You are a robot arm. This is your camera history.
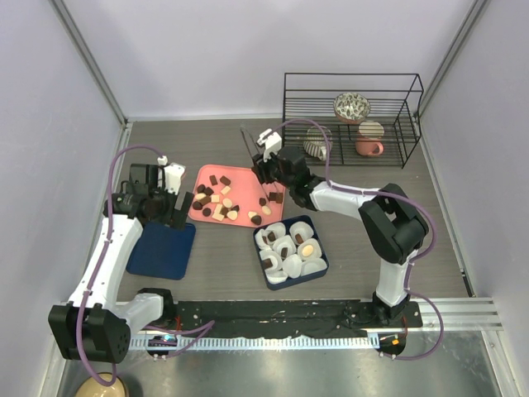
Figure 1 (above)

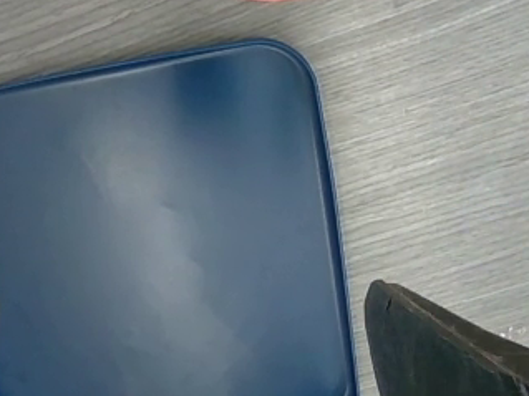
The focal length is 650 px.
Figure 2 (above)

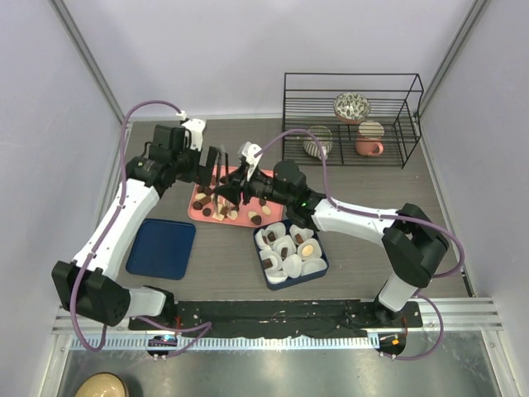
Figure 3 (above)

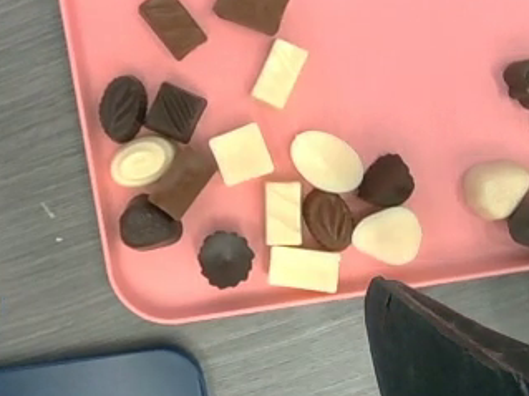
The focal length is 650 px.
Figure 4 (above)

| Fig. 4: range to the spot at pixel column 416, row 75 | 35.7 cm. |
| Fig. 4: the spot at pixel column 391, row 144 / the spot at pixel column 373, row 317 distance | 22.0 cm. |
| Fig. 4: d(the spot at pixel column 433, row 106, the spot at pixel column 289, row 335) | 14.6 cm. |
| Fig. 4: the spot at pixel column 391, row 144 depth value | 35.8 cm. |
